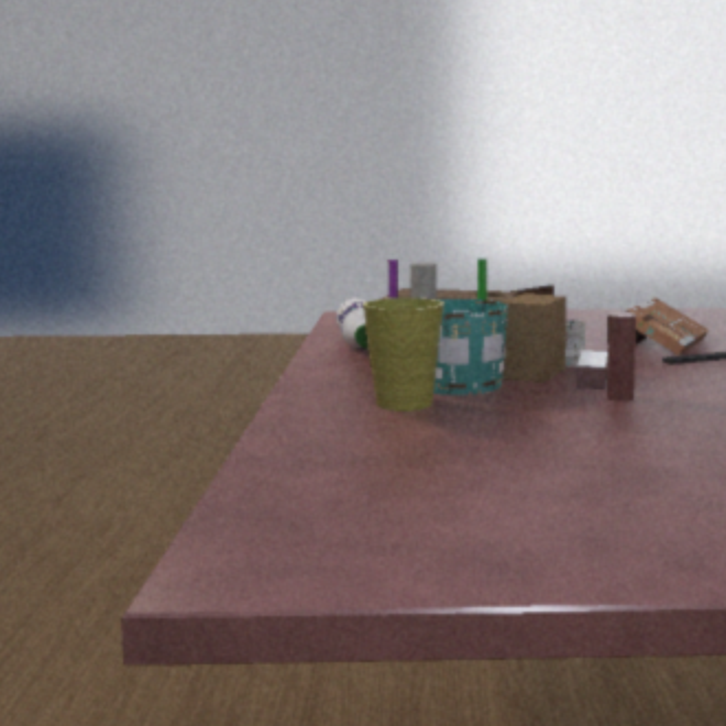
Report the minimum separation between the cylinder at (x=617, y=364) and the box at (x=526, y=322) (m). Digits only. 0.083
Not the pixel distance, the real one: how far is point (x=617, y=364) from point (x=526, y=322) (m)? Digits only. 0.124
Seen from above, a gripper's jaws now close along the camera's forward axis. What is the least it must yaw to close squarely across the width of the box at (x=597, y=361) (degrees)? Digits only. 72
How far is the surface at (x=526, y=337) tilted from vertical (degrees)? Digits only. 0
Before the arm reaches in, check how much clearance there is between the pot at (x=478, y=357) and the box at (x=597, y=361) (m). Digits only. 0.078
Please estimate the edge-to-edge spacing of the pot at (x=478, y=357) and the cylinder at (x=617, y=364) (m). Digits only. 0.111
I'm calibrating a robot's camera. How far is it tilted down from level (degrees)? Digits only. 12
